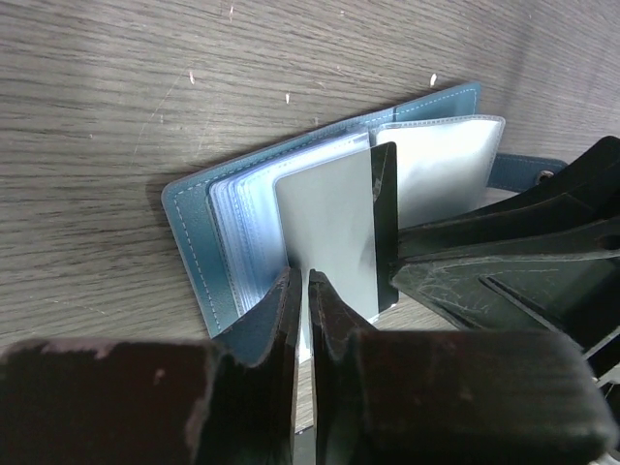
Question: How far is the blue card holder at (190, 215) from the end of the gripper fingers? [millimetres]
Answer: 51 mm.

